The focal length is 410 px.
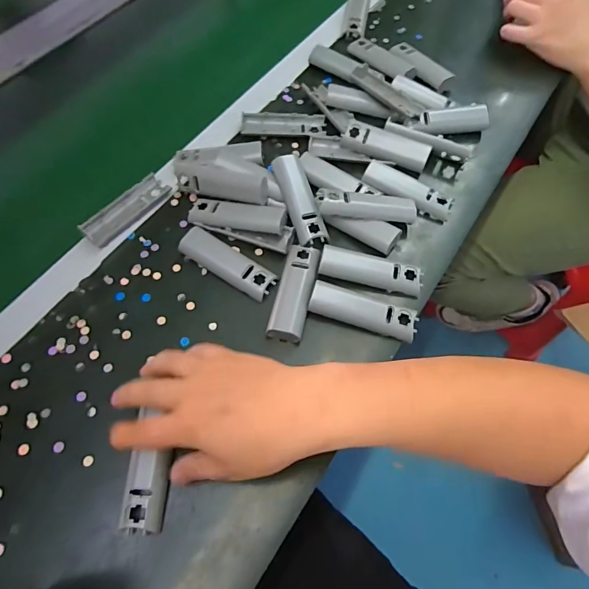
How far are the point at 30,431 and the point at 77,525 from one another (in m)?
0.090

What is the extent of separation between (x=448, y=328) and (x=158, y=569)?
0.983 m

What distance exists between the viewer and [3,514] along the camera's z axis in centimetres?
32.3

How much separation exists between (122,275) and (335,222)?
0.753 feet

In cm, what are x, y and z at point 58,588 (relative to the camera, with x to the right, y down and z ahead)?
(-17.9, 22.2, 30.8)

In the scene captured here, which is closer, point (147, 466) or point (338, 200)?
point (147, 466)

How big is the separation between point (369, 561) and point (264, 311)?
0.383 metres

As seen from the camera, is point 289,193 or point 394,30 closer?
point 289,193

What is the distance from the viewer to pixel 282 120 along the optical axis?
1.689 feet

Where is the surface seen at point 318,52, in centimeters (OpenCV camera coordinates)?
(3.4, -34.0, 57.2)

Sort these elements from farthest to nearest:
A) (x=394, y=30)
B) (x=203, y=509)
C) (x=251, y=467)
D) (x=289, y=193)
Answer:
(x=394, y=30) > (x=289, y=193) > (x=203, y=509) > (x=251, y=467)

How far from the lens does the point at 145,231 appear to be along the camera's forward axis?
1.478ft

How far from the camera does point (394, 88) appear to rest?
0.522m

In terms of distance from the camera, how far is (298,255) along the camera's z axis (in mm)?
420

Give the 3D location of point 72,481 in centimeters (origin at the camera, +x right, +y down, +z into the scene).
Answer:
(-18.2, 15.4, 33.5)

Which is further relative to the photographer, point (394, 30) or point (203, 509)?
point (394, 30)

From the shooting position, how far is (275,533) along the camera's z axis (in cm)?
32.0

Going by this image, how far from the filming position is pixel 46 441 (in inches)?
13.80

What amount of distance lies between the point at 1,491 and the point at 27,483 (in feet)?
0.062

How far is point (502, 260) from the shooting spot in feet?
2.307

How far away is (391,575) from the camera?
20.99 inches

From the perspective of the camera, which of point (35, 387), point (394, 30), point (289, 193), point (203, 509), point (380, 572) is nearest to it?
point (203, 509)

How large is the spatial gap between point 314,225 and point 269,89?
254 mm
